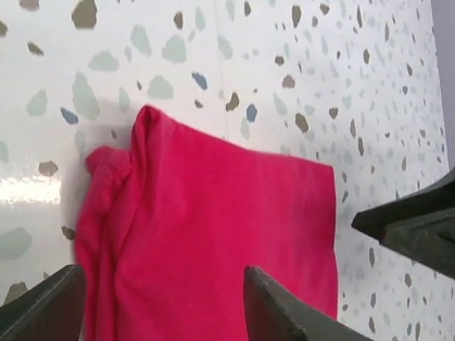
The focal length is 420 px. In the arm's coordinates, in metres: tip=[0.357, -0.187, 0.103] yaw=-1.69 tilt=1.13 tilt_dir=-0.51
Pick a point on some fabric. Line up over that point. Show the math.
Fabric: at (187, 207)
Where the gripper would land: (57, 273)
Offset right in the image ~ 0.066 m
Offset up in the image ~ 0.037 m
Image right, in the arm's axes = (cos(yaw), sin(yaw)) = (cos(-1.69), sin(-1.69)) = (-0.119, -0.993)
Image up, in the arm's axes = (-sin(yaw), cos(yaw)) = (0.993, -0.119)
Move = offset right * image right + offset up * image up = 0.066 * (-0.119, -0.993) + 0.037 * (0.993, -0.119) = (0.029, -0.070) m
New position = tip + move = (0.357, -0.187) + (0.029, -0.070) = (0.386, -0.257) m
Length of the move = sqrt(0.029**2 + (-0.070)**2) = 0.076 m
Already lined up (within 0.02 m)? 0.076 >= 0.02, so no
